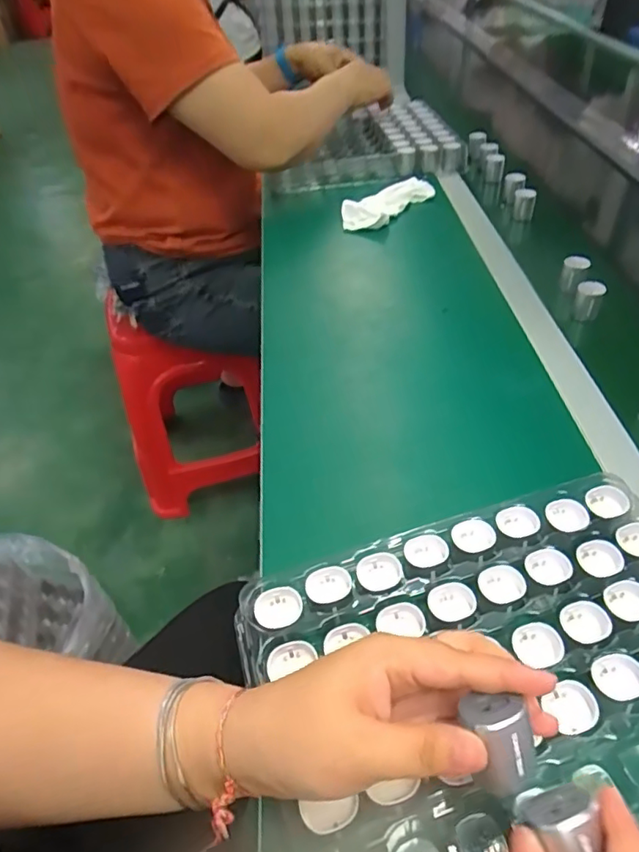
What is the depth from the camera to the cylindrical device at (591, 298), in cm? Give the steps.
Opposite edges: (594, 280), (582, 322)
Real size across the view ≈ 5.1 cm
Size in pixels = √((594 - 582)² + (322 - 280)²) = 44 px
Focal length ≈ 550 px
Distance from the camera = focal length · real size / size in pixels = 550 · 5.1 / 44 = 63.8 cm
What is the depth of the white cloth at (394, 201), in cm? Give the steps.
Opposite edges: (342, 222), (435, 190)
Real size across the view ≈ 15.0 cm
Size in pixels = √((435 - 342)² + (222 - 190)²) = 98 px
Distance from the camera = focal length · real size / size in pixels = 550 · 15.0 / 98 = 84.2 cm
